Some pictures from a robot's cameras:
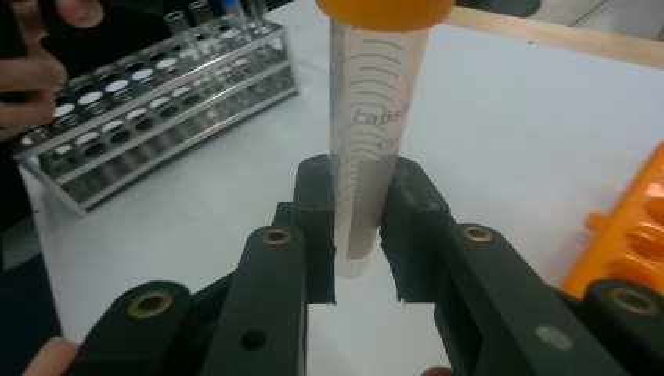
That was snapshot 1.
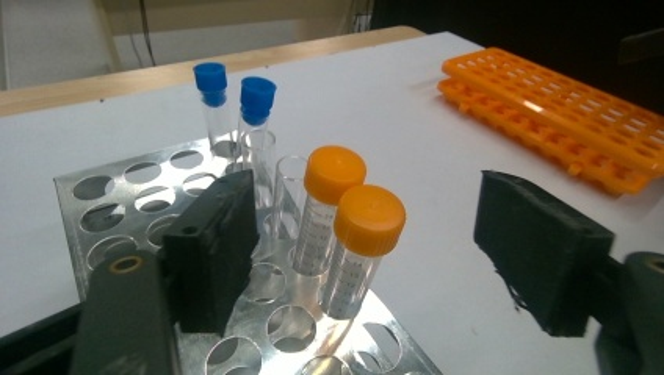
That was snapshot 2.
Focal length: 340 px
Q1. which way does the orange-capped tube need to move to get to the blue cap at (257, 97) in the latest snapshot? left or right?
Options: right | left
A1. left

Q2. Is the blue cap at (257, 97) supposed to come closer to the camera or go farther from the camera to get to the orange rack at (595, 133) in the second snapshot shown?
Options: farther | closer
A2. farther

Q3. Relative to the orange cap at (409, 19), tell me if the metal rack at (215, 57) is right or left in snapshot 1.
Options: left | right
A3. left

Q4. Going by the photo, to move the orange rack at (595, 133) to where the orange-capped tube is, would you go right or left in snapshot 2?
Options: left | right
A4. left

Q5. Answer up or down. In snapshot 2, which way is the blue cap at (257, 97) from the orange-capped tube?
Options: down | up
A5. up

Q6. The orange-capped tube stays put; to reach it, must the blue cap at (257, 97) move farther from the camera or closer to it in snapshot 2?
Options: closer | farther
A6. closer

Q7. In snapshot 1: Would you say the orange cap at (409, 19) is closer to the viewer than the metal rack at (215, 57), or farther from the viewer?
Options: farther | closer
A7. closer

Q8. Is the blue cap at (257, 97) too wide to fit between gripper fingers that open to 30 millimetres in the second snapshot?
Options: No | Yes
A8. No

